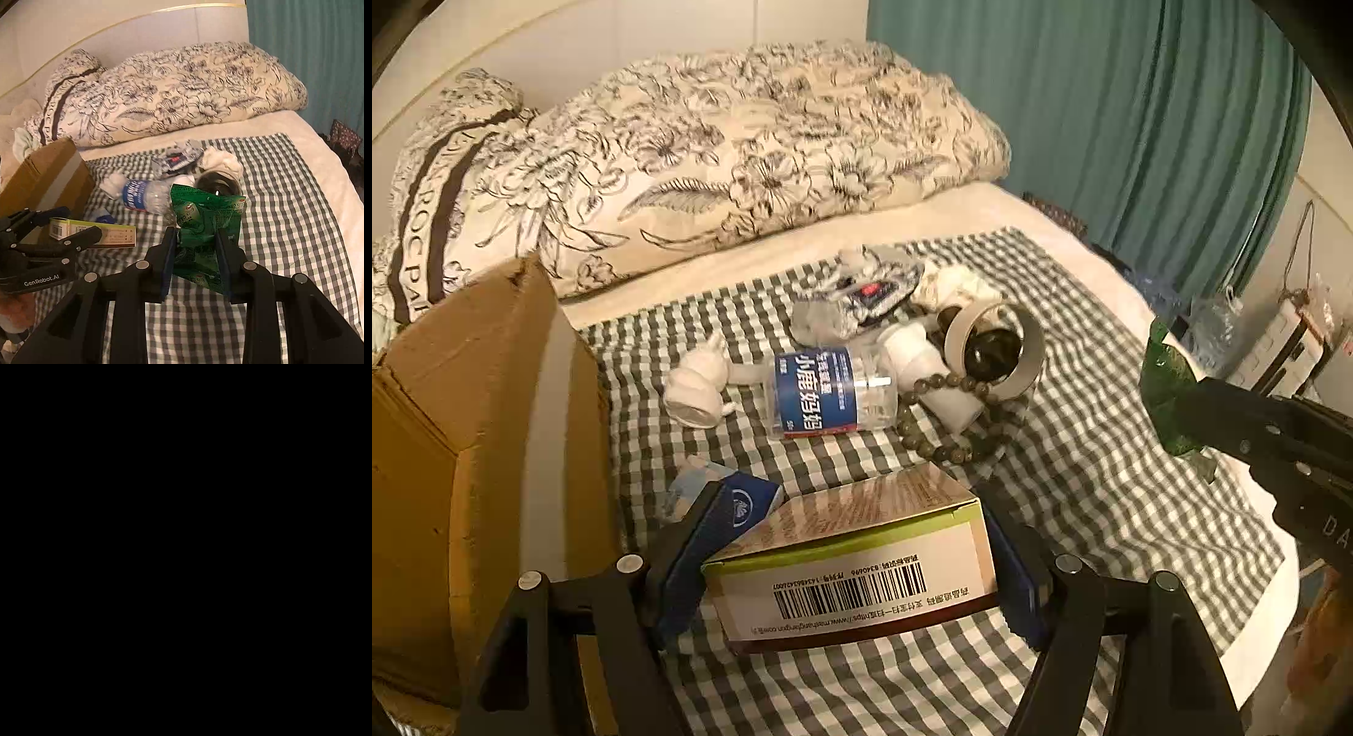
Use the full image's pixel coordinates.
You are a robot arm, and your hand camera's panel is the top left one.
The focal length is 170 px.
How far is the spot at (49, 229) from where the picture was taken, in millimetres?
172 millimetres.
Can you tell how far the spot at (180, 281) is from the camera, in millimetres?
225 millimetres.
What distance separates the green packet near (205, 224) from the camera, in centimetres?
12.9 centimetres.
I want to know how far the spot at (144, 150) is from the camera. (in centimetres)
50.7 centimetres.
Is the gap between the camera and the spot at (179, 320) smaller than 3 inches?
No.
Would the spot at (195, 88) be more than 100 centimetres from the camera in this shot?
No.
